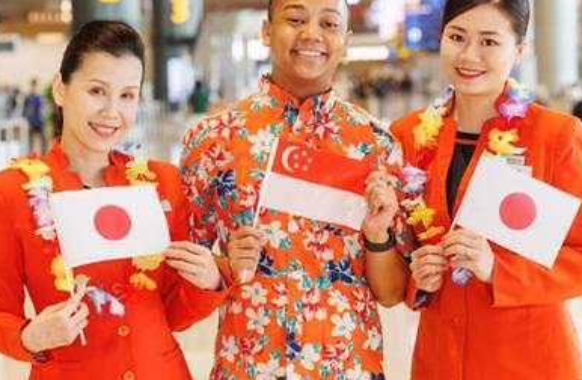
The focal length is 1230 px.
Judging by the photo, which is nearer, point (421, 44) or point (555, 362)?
point (555, 362)

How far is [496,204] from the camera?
2943 mm

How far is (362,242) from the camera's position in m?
3.03

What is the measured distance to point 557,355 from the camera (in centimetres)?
305

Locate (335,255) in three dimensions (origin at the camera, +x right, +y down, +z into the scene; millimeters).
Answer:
(108, 159, 2987)

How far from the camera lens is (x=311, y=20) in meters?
2.99

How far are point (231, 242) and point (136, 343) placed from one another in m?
0.32

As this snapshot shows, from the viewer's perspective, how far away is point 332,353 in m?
2.97

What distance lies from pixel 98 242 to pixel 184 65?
4145cm

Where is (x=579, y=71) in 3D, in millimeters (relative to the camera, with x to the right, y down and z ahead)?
(9505, -3901, 40276)

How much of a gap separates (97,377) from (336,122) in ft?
2.77

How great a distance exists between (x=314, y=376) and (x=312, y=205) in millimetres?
413

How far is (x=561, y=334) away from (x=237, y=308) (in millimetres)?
822

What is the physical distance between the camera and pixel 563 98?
3212 centimetres

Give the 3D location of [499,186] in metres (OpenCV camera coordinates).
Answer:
(0.50, -0.01, 2.94)

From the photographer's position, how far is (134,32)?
9.50 feet

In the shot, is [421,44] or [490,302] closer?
[490,302]

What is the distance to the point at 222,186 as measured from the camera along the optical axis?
303cm

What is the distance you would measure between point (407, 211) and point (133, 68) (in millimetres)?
768

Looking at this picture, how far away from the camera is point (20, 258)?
2.82 m

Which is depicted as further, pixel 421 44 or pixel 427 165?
pixel 421 44
